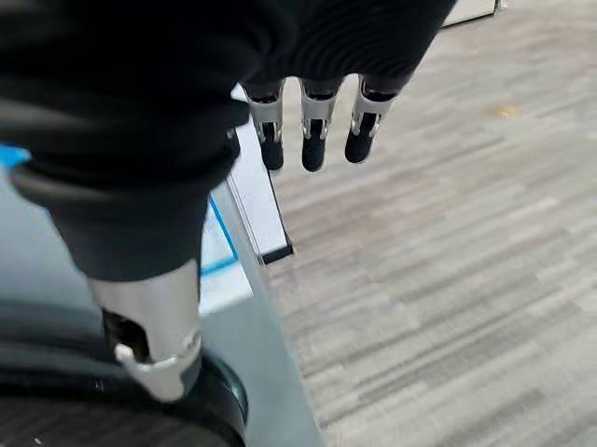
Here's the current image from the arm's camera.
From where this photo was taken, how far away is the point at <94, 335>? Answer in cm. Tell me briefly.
Relative to the camera, the point at <94, 335> sits at a depth of 19.8 cm.

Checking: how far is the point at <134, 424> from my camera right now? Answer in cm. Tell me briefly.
The depth of the point at <134, 424> is 19.7 cm.

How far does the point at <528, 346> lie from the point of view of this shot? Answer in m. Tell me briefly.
Relative to the camera, the point at <528, 346> sits at a depth of 0.787 m.

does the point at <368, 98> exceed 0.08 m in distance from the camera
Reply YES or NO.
YES.

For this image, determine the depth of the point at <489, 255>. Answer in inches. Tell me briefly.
The point at <489, 255> lies at roughly 38.5 in from the camera.

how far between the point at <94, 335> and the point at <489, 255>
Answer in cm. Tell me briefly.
A string stretched from the point at <94, 335> to the point at <489, 255> would measure 112.6 cm.

